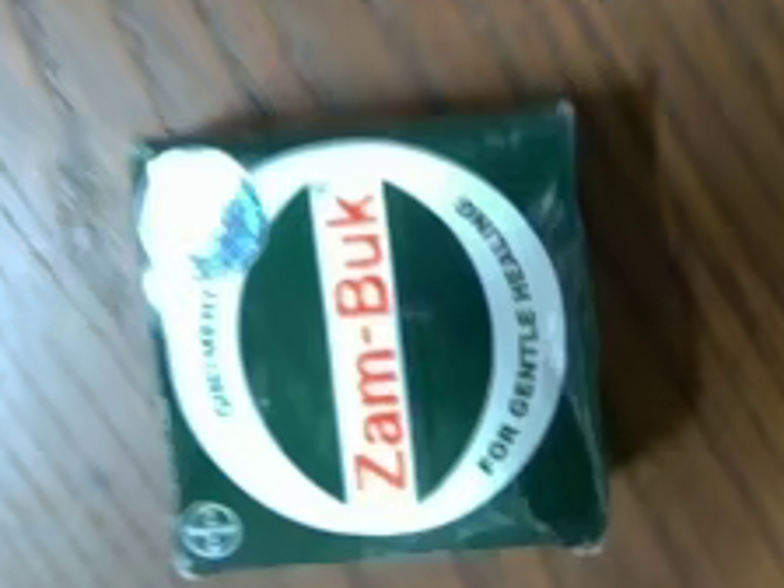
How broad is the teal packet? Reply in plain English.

That'd be about 60 mm.

